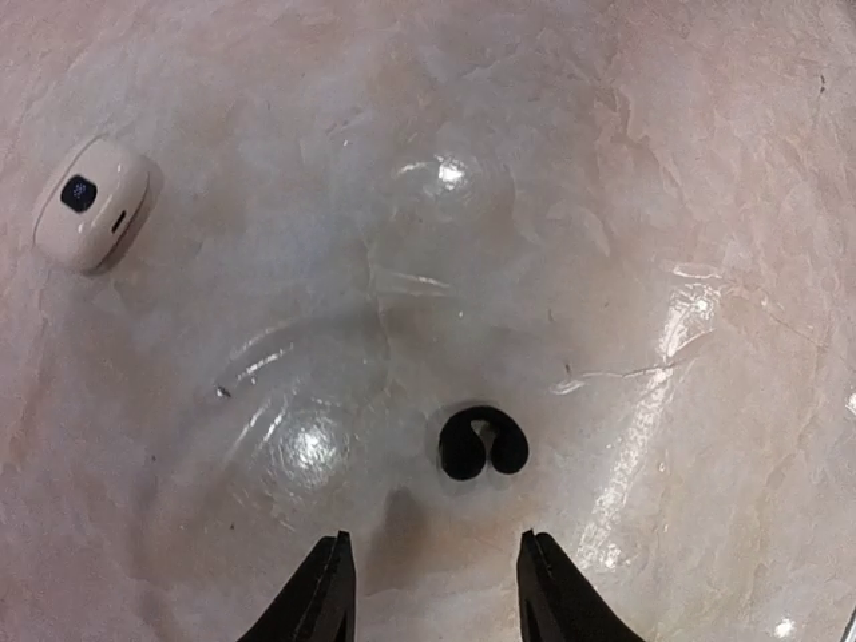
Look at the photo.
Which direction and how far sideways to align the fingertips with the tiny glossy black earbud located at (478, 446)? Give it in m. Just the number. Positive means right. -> 0.014
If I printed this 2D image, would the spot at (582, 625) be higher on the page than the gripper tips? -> Nope.
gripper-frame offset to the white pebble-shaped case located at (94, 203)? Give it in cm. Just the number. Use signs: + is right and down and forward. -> -12.0, -6.5, 7.8
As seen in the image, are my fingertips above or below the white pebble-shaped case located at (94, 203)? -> Below.
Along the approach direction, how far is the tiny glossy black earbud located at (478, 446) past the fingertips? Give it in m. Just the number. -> 0.049
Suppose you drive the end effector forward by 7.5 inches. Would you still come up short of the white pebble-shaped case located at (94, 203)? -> Nope.
